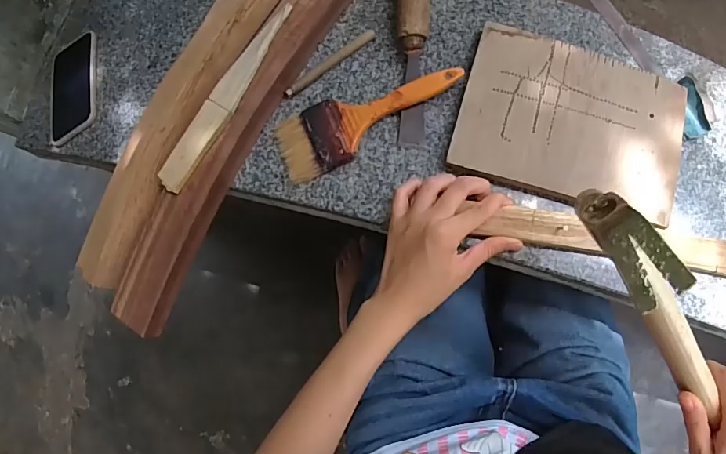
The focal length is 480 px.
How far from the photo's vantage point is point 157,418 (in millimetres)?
1083

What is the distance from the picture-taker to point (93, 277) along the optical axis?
443mm

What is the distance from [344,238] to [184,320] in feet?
1.441

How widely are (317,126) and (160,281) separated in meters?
0.211

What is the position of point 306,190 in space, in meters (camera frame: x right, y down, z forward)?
(-0.055, -0.036, 0.464)

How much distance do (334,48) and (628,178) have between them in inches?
12.65

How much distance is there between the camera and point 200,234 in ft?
1.510

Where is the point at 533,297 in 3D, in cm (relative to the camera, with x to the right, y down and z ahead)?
(19.2, 7.7, 51.7)

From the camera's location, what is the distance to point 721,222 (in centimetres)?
38.9

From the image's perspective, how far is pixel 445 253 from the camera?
1.281 feet

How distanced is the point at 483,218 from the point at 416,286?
81 millimetres

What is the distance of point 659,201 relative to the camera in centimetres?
38.6

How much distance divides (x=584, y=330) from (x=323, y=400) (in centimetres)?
30.0

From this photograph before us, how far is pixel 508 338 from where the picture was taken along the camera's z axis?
537mm

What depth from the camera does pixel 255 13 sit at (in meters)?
0.489

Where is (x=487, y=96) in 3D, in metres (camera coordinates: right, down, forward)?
(0.111, -0.125, 0.428)

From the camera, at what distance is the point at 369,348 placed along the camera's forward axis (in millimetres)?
392

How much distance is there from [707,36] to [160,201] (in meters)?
1.903
